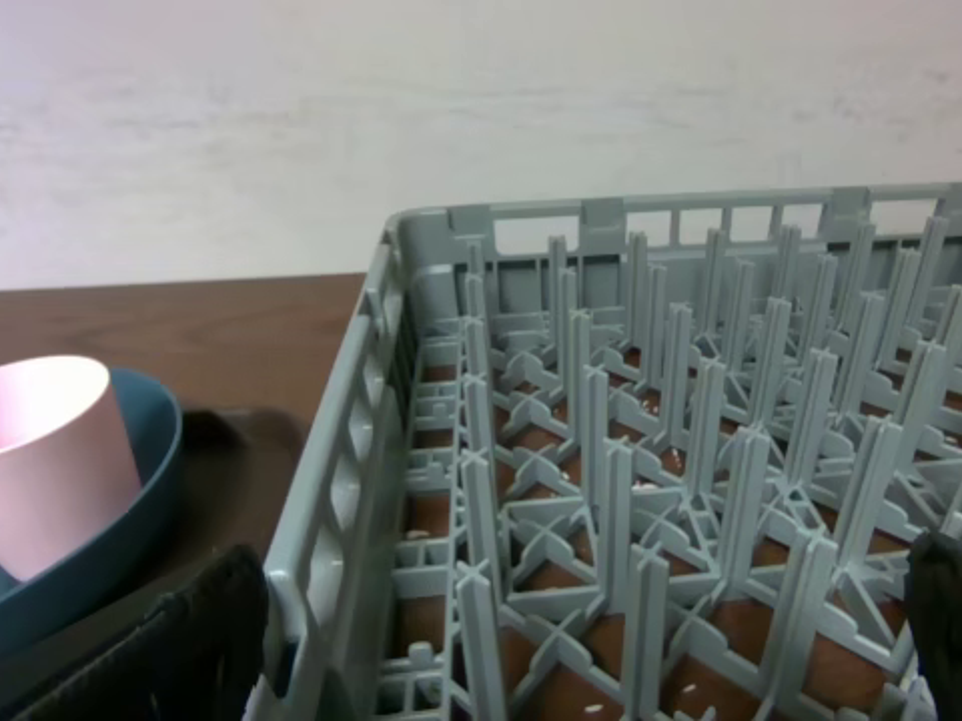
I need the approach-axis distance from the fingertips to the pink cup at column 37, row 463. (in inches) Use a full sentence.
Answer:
Ignoring sideways offset, the pink cup at column 37, row 463 is ahead of the fingertips along the tool axis by 5.4 inches.
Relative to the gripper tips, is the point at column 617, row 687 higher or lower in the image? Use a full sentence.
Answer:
The point at column 617, row 687 is lower in the image.
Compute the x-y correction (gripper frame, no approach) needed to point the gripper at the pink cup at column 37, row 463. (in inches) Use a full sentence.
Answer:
The alignment correction needed for the pink cup at column 37, row 463 in the gripper's own frame is 8.2 inches left and 2.8 inches down.
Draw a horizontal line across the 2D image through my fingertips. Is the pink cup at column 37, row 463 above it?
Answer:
Yes.
